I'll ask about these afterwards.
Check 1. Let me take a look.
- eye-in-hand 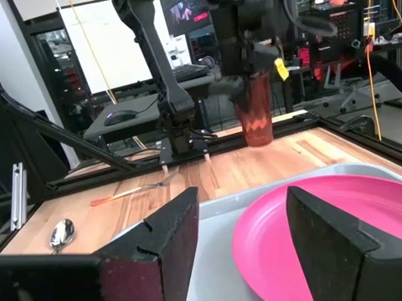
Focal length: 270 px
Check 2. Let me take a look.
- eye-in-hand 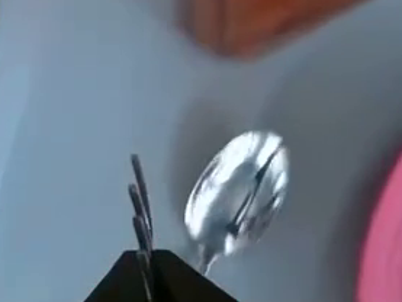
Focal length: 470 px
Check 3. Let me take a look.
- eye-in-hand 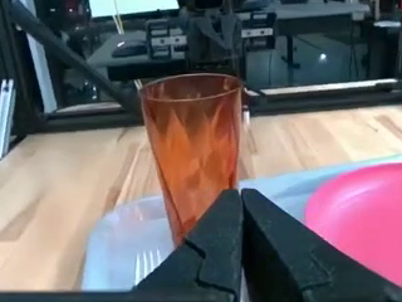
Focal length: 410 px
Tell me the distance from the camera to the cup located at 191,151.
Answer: roughly 32.3cm
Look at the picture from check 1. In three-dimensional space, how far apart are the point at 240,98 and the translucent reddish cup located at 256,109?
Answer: roughly 5.3cm
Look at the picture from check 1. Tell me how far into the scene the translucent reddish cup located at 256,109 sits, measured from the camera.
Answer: roughly 56.6cm
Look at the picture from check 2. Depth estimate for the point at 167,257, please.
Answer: roughly 10.1cm
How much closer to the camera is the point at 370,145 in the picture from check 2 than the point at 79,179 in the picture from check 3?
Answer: 32.0cm
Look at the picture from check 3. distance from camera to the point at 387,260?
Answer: roughly 35.6cm
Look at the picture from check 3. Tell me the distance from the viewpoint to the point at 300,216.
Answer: roughly 43.7cm
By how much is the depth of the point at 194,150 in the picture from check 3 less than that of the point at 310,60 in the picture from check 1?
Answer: 190.8cm
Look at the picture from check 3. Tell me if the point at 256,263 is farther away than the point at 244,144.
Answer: no
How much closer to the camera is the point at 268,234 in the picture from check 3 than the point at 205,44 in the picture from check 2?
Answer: 16.4cm
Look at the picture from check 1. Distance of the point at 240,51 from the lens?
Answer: roughly 46.6cm
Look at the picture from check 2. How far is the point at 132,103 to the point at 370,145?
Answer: roughly 11.9cm
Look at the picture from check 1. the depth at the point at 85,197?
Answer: roughly 64.1cm
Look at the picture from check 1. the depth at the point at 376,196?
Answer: roughly 36.3cm
